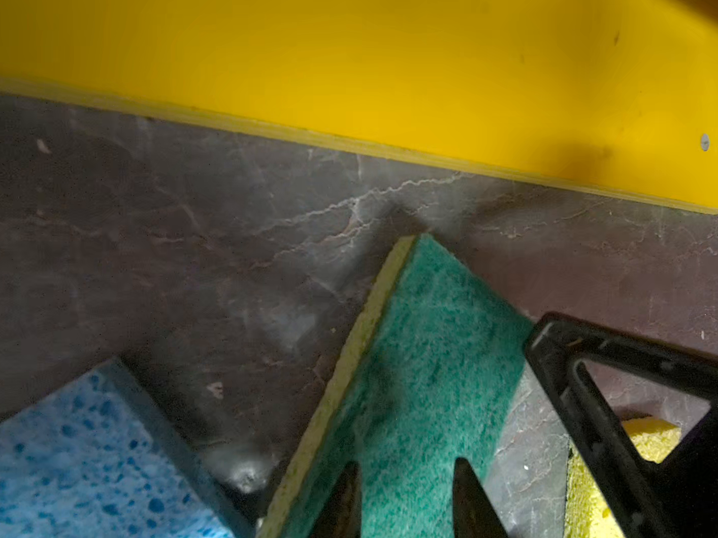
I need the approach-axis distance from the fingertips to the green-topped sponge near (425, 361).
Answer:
34 millimetres forward.
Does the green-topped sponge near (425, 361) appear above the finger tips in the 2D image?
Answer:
Yes.
